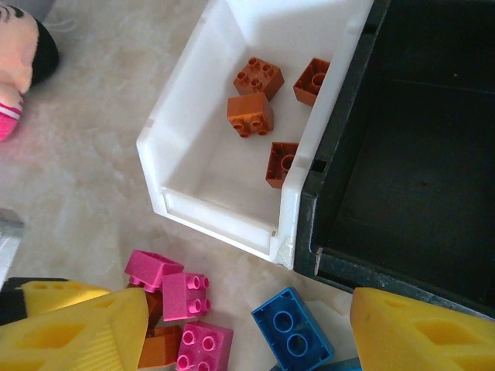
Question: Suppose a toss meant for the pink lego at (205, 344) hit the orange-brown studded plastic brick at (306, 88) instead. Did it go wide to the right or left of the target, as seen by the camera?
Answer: Right

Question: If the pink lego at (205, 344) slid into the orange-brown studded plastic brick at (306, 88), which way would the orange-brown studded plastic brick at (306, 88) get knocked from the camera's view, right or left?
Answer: Right

